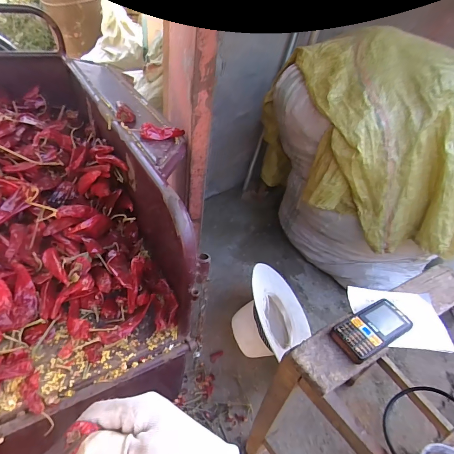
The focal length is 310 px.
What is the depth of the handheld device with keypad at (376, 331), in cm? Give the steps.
Edges: (340, 348), (400, 310)
Actual size ≈ 10.7 cm
Size in the image = √((400 - 340)² + (348 - 310)²) = 71 px
Distance = focal length · actual size / size in the image = 310 · 10.7 / 71 = 46.7 cm
